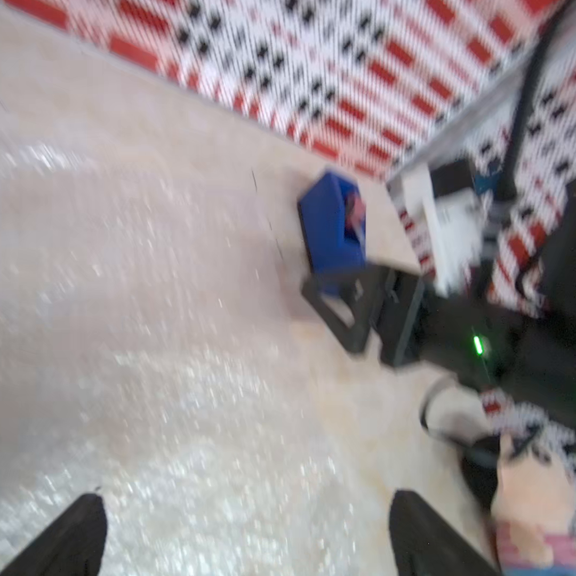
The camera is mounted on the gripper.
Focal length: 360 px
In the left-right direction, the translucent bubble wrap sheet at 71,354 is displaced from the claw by 13 cm to the left.
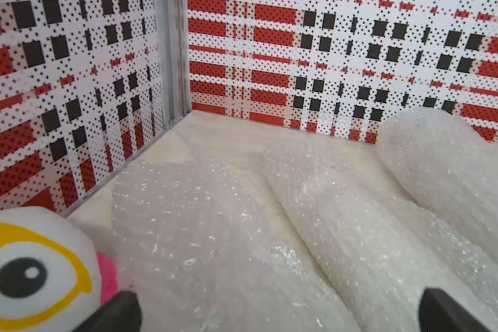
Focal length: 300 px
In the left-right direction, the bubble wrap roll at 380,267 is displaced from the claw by 7 cm to the right.
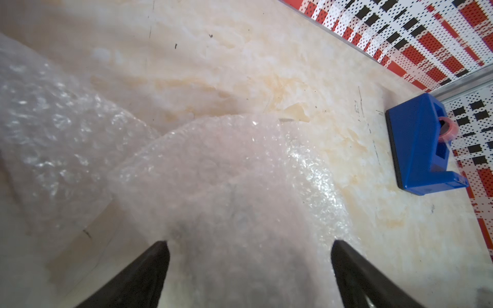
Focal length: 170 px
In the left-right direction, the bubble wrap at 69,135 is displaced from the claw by 9 cm to the left.
